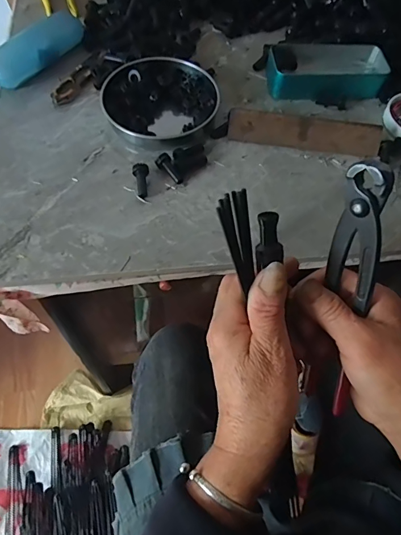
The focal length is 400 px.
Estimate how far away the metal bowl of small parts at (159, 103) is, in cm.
48.4
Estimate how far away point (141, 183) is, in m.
0.426
